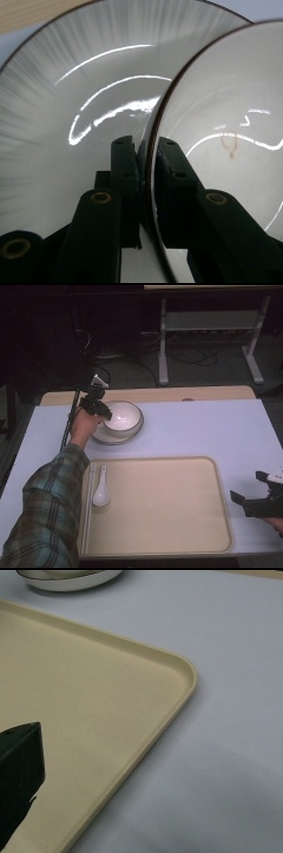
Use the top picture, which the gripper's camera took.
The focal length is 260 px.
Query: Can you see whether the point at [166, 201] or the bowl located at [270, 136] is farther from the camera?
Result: That would be the bowl located at [270, 136].
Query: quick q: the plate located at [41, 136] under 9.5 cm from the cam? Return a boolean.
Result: false
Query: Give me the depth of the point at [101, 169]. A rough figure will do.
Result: Close to 14 cm.
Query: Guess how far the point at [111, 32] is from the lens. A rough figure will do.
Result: 14 cm.
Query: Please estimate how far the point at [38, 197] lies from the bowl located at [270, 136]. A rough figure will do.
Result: They're about 13 cm apart.
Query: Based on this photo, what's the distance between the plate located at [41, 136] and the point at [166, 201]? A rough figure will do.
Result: Estimated: 8 cm.
